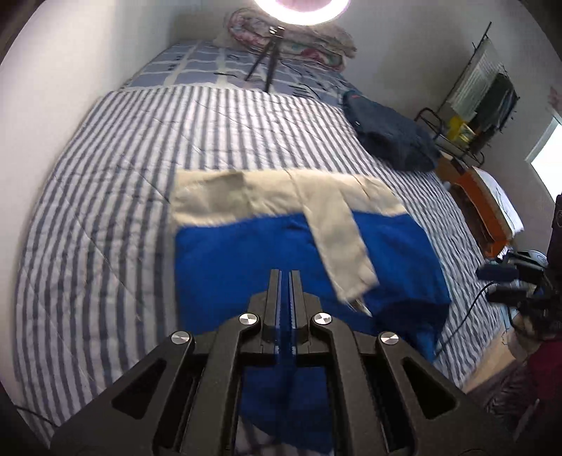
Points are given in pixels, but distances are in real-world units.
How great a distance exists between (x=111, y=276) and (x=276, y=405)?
0.667ft

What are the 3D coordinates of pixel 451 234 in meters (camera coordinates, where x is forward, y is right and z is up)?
(0.402, 0.408, -0.026)

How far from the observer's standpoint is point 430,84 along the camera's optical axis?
1.416 metres

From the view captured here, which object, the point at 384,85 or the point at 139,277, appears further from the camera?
the point at 384,85

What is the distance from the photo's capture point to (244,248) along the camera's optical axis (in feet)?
0.620

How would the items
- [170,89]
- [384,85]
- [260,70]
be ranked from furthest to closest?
[384,85]
[260,70]
[170,89]

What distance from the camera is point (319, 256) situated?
0.680 feet

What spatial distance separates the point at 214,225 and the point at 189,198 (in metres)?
0.042

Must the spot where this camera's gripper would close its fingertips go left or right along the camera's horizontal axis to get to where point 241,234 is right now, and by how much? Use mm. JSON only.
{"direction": "left", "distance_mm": 37}

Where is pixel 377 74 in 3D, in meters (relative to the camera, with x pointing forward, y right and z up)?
(1.359, 0.797, 1.240)

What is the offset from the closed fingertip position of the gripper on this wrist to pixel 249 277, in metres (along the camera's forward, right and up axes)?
(0.044, -0.026, -0.010)

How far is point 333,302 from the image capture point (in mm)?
184

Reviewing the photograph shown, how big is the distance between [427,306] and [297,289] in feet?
0.625

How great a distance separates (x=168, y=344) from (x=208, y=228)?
5.56 inches

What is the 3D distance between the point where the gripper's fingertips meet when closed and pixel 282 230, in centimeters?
8.6

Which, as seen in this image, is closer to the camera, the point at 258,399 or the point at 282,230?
the point at 258,399

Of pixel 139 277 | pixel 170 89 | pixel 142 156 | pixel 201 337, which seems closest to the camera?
pixel 201 337

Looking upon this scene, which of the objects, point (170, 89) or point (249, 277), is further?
point (170, 89)

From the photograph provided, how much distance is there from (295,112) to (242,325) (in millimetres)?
526

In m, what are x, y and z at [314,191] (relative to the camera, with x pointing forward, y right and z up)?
(0.249, 0.038, 0.038)

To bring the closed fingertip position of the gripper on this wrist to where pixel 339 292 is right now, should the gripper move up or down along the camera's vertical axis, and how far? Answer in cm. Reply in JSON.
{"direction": "down", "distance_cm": 3.0}

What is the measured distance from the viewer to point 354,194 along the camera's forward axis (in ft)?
0.892

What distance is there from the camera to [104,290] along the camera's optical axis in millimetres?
162

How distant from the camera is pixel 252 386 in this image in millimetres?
135

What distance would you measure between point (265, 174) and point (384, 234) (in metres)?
0.159

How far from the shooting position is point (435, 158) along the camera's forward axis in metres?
0.503

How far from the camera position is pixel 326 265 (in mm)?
204
